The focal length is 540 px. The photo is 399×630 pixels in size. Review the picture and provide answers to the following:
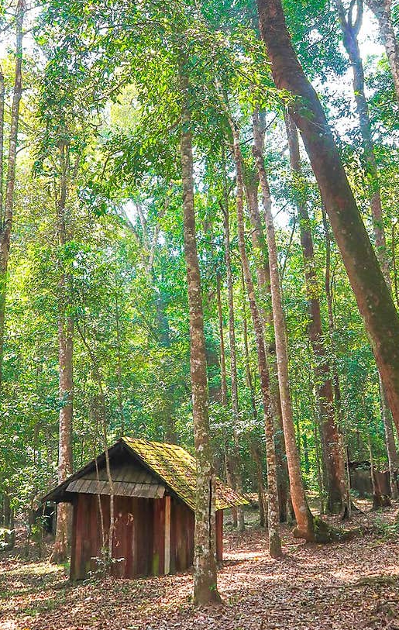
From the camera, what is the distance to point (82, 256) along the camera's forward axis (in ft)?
43.5

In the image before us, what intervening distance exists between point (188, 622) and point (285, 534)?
35.6ft

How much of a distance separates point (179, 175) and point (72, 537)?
9.92 m

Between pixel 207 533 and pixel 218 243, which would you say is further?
pixel 218 243

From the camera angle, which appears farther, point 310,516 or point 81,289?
point 310,516

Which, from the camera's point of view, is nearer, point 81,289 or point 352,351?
point 81,289

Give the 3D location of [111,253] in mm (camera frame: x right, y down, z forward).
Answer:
(-2855, -2058, 17305)

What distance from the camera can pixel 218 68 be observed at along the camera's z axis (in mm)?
8310

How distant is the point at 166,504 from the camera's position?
46.5 feet

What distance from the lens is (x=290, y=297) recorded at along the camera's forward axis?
2591 cm

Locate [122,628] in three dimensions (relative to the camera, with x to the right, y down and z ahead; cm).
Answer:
(-128, 507, 944)

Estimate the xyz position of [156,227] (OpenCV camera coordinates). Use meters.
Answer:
(-2.70, -5.48, 32.79)

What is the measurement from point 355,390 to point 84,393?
533 inches

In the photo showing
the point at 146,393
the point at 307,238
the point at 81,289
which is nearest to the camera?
the point at 81,289

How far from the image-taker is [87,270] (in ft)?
43.4

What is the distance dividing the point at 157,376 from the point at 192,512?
36.9ft

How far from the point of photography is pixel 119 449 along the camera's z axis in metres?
14.5

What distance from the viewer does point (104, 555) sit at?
13201mm

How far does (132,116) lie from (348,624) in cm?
2922

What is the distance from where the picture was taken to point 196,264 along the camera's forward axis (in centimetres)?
1028

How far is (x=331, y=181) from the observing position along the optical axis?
345 inches

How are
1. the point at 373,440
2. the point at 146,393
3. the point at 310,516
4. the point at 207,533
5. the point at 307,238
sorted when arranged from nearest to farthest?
1. the point at 207,533
2. the point at 310,516
3. the point at 307,238
4. the point at 146,393
5. the point at 373,440

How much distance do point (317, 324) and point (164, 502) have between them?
9.43 meters
